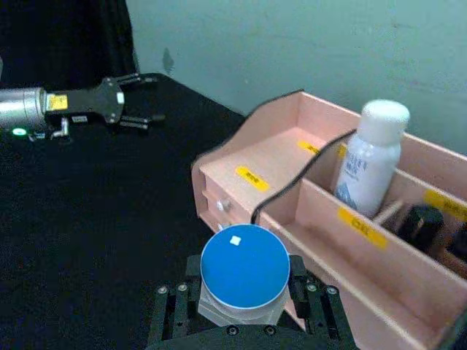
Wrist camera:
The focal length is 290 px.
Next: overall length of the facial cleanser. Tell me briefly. 3.9 in or so.
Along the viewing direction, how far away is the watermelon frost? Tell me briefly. I'd estimate 5.8 in.
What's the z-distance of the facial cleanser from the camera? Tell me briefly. The camera is 9.4 in from the facial cleanser.
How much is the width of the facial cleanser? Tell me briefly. Something like 1.7 in.
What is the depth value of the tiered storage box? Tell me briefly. Roughly 14.6 in from the viewpoint.
